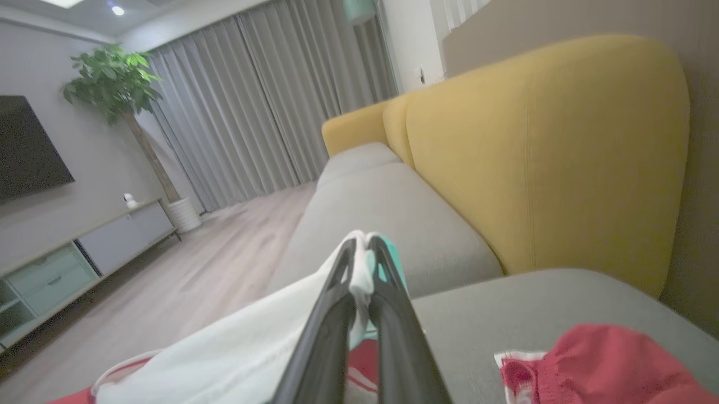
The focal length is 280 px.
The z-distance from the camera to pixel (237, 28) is 3.1 m.
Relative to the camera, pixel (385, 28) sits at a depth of 2.9 m.
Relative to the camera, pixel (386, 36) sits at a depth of 3.0 m.
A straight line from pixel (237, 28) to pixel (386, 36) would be 1.7 m long.
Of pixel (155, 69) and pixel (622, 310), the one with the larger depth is pixel (155, 69).
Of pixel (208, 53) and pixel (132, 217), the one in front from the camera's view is pixel (132, 217).
